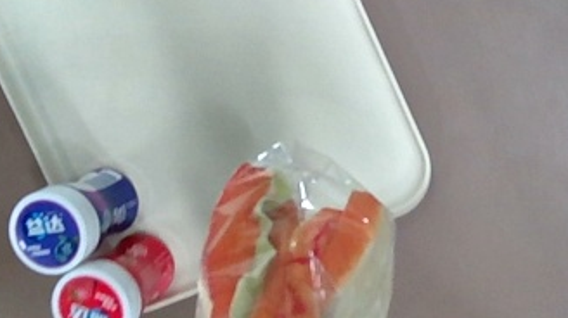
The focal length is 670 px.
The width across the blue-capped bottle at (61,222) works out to 5 centimeters.
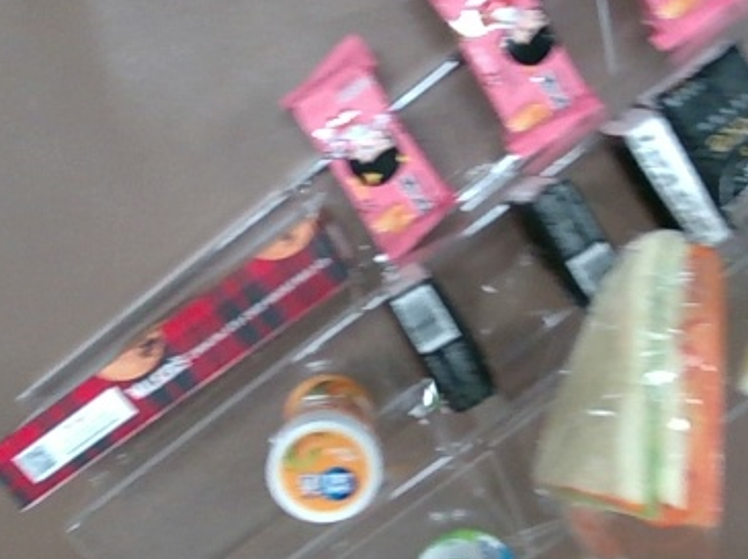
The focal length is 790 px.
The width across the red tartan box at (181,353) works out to 4 centimeters.
